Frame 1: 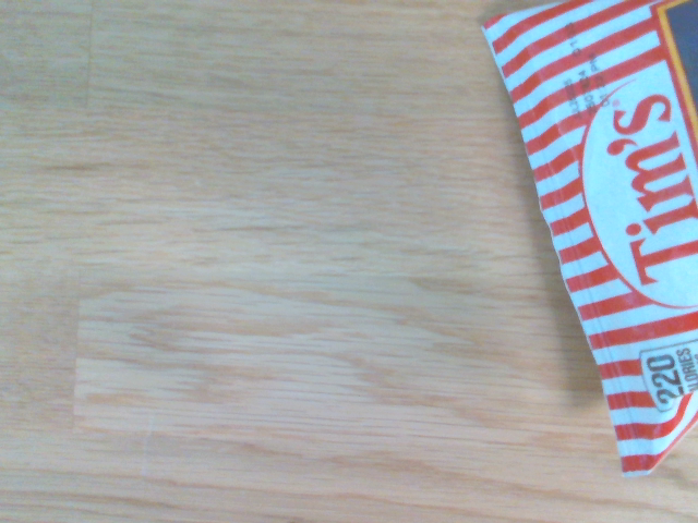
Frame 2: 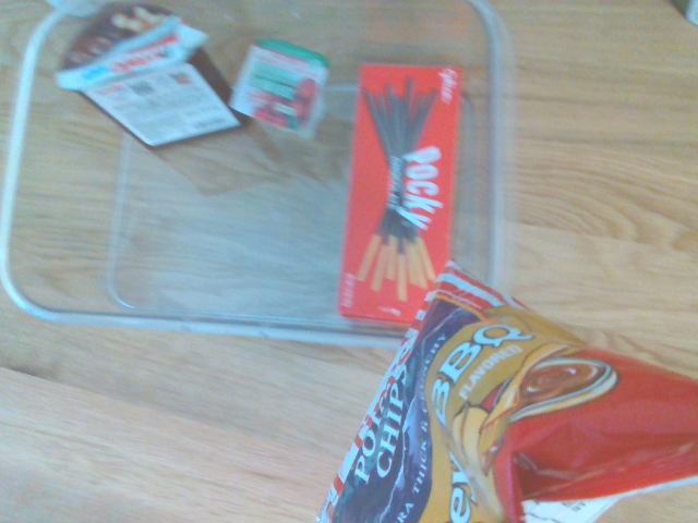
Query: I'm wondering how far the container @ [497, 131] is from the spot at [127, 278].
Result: Around 24.4 cm.
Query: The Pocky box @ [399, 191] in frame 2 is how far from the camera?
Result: 36.0 cm.
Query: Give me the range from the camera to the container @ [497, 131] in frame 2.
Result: Looks like 38.6 cm.
